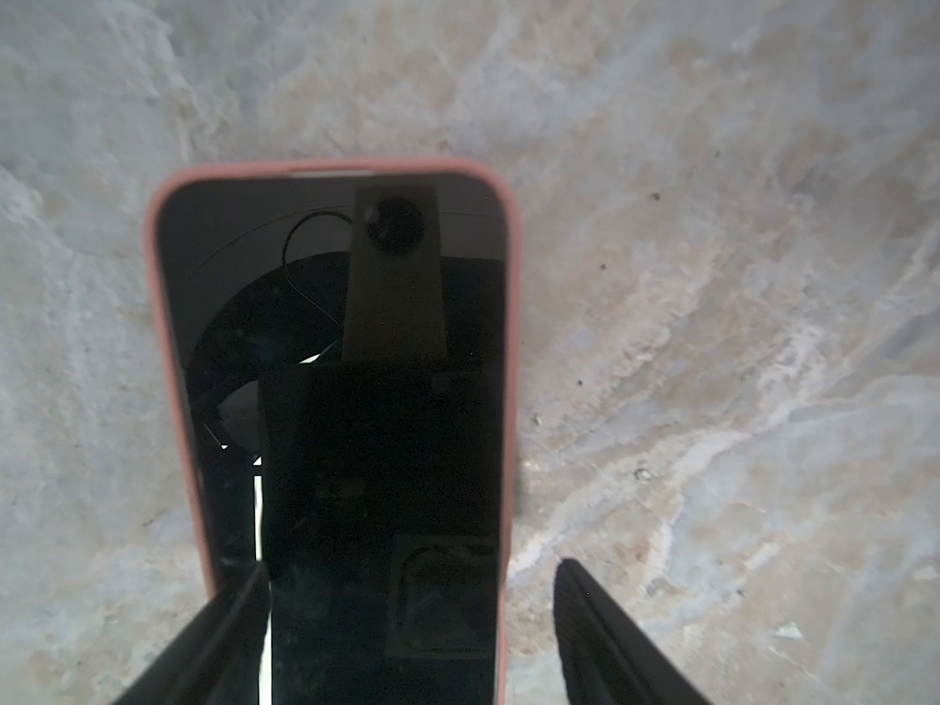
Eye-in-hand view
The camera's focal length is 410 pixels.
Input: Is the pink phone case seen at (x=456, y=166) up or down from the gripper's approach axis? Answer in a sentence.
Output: For pointing at the pink phone case seen at (x=456, y=166), the required vertical shift in gripper coordinates is up.
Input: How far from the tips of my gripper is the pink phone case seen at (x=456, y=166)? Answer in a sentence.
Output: Right now, the pink phone case seen at (x=456, y=166) is 8.7 cm from the gripper tips.
